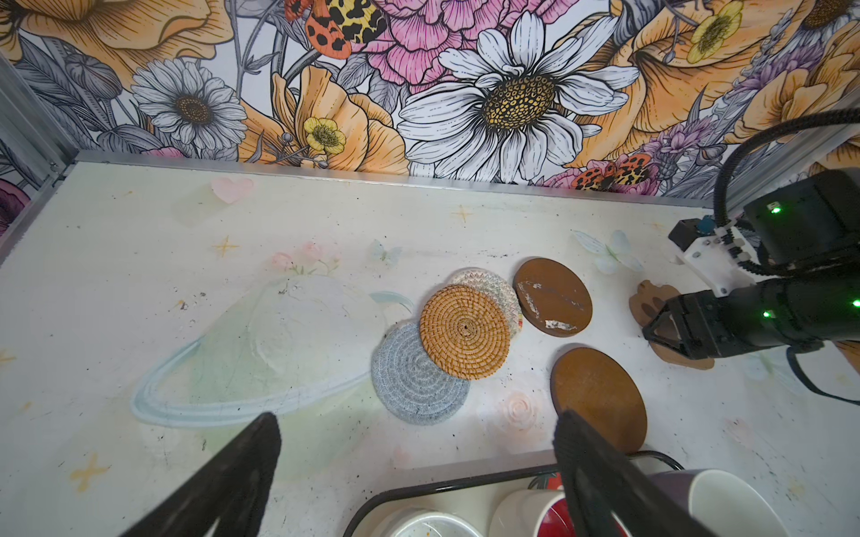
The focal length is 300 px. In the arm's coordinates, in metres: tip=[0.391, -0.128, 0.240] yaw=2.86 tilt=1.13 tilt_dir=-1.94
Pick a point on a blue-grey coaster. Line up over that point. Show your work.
Blue-grey coaster: at (419, 392)
Where the gripper would land: (370, 481)
Error right in the picture ≈ 0.045 m
Error up in the picture ≈ 0.072 m
Picture right, in the arm's axes = (cos(yaw), sin(yaw)) = (cos(2.86), sin(2.86)) = (-0.961, 0.278)
Picture up, in the arm's axes = (-sin(yaw), cos(yaw)) = (-0.278, -0.961)
Move = error right × picture right + error up × picture up = 0.045 × (-0.961, 0.278) + 0.072 × (-0.278, -0.961) = (-0.063, -0.057) m
New position = tip + move = (0.391, -0.128) + (-0.063, -0.057) = (0.328, -0.185) m
Distance to move = √((-0.063)² + (-0.057)²) = 0.085 m
Lined up to begin with (within 0.02 m)? 0.085 ≥ 0.02, so no
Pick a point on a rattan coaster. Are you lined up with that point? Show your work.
Rattan coaster: at (464, 323)
Where the gripper would land: (370, 481)
Error right in the picture ≈ 0.098 m
Error up in the picture ≈ 0.145 m
Picture right, in the arm's axes = (cos(yaw), sin(yaw)) = (cos(2.86), sin(2.86)) = (-0.961, 0.278)
Picture up, in the arm's axes = (-sin(yaw), cos(yaw)) = (-0.278, -0.961)
Move = error right × picture right + error up × picture up = 0.098 × (-0.961, 0.278) + 0.145 × (-0.278, -0.961) = (-0.134, -0.112) m
New position = tip + move = (0.391, -0.128) + (-0.134, -0.112) = (0.257, -0.240) m
Distance to move = √((-0.134)² + (-0.112)²) = 0.175 m
Lined up (within 0.02 m)? 0.175 ≥ 0.02, so no
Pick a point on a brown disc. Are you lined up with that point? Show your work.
Brown disc: at (553, 295)
Where the gripper would land: (370, 481)
Error right in the picture ≈ 0.230 m
Error up in the picture ≈ 0.194 m
Picture right, in the arm's axes = (cos(yaw), sin(yaw)) = (cos(2.86), sin(2.86)) = (-0.961, 0.278)
Picture up, in the arm's axes = (-sin(yaw), cos(yaw)) = (-0.278, -0.961)
Move = error right × picture right + error up × picture up = 0.230 × (-0.961, 0.278) + 0.194 × (-0.278, -0.961) = (-0.275, -0.122) m
New position = tip + move = (0.391, -0.128) + (-0.275, -0.122) = (0.116, -0.250) m
Distance to move = √((-0.275)² + (-0.122)²) = 0.301 m
Lined up (within 0.02 m)? 0.301 ≥ 0.02, so no
